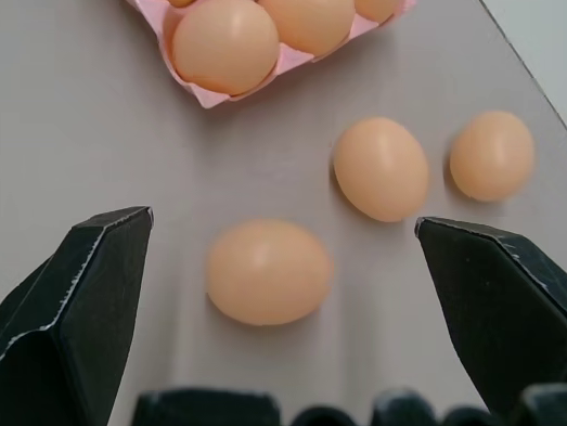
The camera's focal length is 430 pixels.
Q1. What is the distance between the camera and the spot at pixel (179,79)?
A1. The spot at pixel (179,79) has a depth from the camera of 0.173 metres.

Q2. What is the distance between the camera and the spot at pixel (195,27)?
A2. The spot at pixel (195,27) has a depth from the camera of 0.168 metres.

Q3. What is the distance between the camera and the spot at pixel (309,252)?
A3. The spot at pixel (309,252) has a depth from the camera of 0.156 metres.

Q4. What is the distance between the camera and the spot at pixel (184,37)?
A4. The spot at pixel (184,37) has a depth from the camera of 0.169 metres.

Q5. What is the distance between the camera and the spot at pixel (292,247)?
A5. The spot at pixel (292,247) has a depth from the camera of 0.154 metres.

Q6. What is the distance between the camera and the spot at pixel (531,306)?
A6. The spot at pixel (531,306) has a depth from the camera of 0.067 metres.

